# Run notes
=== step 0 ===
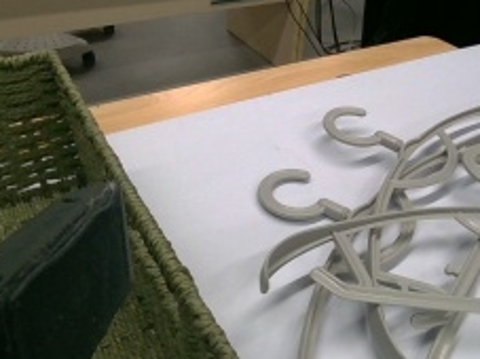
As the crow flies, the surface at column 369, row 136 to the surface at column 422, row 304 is 237 mm.
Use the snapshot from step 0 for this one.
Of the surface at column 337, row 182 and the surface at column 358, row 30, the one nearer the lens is the surface at column 337, row 182.
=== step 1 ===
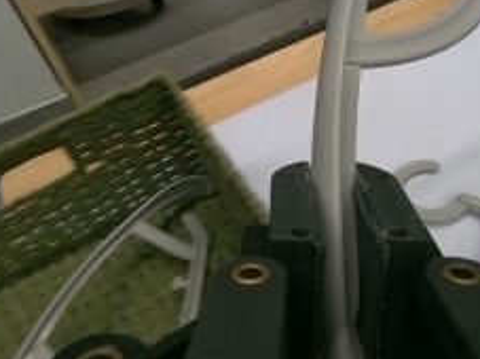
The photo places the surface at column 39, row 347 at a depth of 324 mm.
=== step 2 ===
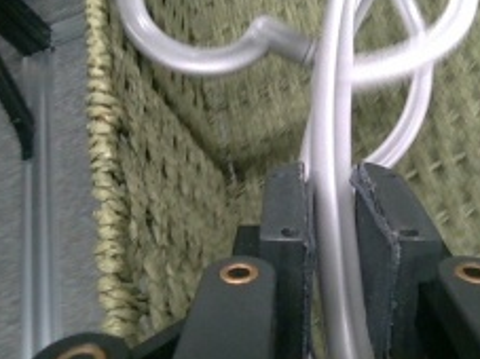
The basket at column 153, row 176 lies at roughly 142 mm from the camera.
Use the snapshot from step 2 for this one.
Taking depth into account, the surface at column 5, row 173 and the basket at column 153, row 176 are 1170 mm apart.
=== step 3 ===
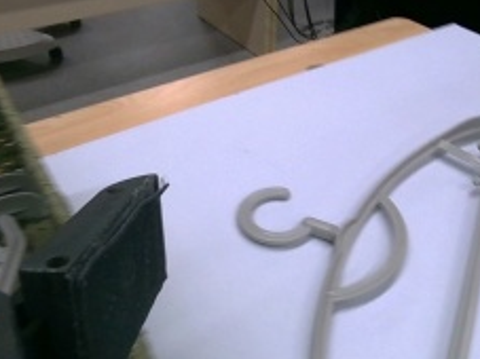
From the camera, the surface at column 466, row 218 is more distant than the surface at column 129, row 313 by 284 mm.
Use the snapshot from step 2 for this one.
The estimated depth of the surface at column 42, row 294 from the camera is 1008 mm.
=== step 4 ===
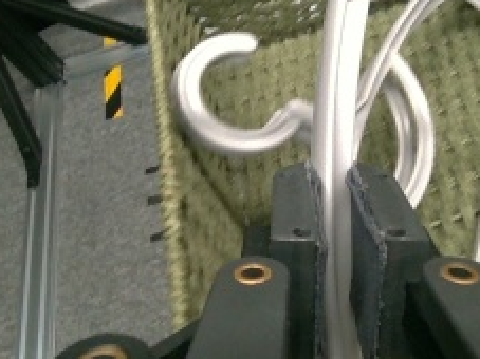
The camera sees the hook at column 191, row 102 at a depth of 220 mm.
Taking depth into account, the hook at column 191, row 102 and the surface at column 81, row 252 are 945 mm apart.
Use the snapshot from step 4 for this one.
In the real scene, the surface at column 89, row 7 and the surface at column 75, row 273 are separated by 872 mm, point to point.
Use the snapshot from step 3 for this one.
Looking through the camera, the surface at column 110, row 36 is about 2021 mm away.
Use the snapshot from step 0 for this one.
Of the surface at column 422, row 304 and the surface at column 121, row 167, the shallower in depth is the surface at column 121, row 167.
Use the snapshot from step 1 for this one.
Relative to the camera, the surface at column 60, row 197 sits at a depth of 351 mm.
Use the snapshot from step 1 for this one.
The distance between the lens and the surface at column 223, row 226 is 365 mm.
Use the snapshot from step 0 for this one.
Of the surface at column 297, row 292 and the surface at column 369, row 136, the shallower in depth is the surface at column 297, row 292.
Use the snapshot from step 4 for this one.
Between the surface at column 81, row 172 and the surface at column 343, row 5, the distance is 1167 mm.
